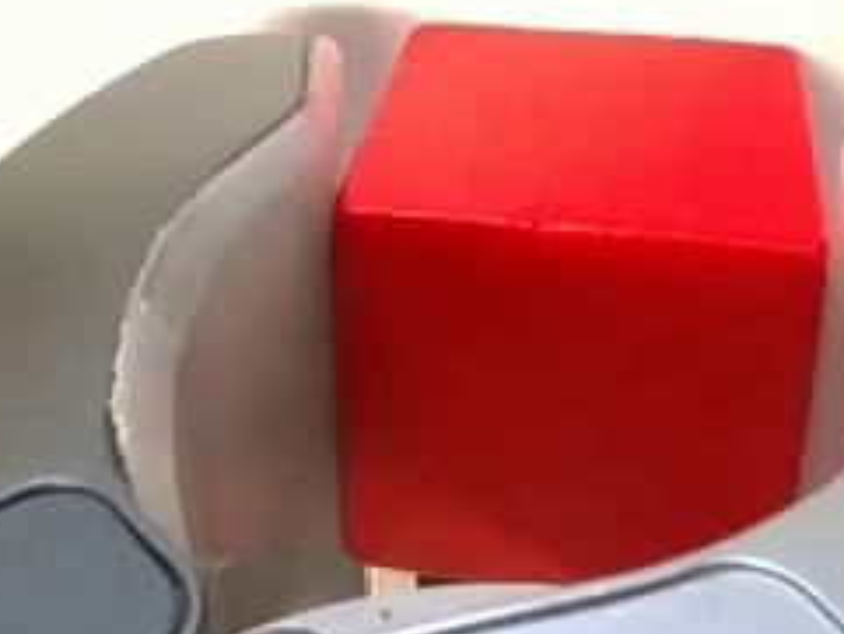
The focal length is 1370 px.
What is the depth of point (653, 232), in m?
0.108
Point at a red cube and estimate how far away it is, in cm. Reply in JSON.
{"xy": [583, 225], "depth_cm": 10.9}
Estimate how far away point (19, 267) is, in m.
0.091
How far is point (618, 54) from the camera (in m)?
0.137
